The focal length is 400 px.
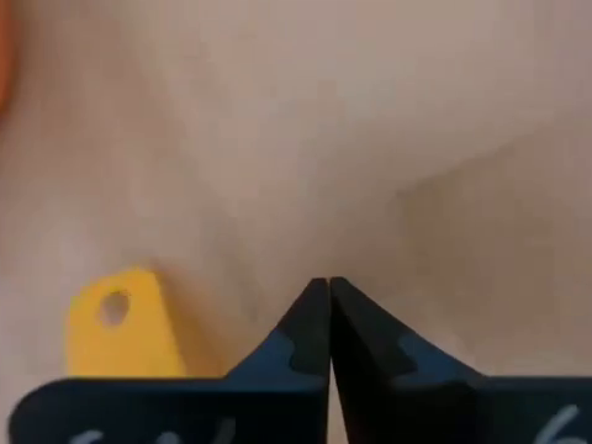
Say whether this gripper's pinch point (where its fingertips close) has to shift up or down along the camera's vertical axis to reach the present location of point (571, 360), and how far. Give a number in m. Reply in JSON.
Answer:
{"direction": "down", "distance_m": 0.019}

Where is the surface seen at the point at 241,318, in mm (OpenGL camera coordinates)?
(-17, -30, -124)

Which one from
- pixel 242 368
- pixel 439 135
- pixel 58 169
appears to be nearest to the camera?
pixel 242 368

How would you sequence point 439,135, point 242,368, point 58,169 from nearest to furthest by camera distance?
1. point 242,368
2. point 439,135
3. point 58,169

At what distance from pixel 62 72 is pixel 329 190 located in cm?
9.1

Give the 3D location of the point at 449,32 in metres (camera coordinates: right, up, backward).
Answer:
(0.040, 0.049, -0.103)

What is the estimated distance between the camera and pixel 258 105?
0.114 meters

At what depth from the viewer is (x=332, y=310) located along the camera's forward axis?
3.40 inches

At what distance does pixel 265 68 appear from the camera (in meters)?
0.112

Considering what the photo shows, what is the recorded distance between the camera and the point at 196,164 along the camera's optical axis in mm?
119

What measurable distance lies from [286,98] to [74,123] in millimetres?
68

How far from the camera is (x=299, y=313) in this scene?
0.081 m

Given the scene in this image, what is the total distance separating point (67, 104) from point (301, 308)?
0.100m

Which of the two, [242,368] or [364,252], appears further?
[364,252]

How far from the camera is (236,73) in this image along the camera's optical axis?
11.4 cm

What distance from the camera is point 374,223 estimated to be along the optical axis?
4.45 inches

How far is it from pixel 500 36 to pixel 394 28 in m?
0.027

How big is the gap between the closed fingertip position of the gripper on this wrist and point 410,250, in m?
0.025

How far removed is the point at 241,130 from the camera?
0.116 metres

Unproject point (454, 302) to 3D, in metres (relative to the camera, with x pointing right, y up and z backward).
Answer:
(0.045, -0.023, -0.112)

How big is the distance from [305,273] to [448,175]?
1.91 inches

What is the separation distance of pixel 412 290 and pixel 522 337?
0.033 meters

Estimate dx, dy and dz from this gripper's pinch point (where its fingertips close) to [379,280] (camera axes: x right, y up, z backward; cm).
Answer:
(1.4, 0.3, -0.6)

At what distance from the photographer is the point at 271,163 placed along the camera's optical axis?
4.55 inches

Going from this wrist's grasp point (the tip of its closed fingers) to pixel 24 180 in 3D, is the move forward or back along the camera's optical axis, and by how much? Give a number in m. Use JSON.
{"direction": "forward", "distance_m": 0.021}

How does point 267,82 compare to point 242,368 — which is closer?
point 242,368

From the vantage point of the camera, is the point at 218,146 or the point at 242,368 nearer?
the point at 242,368
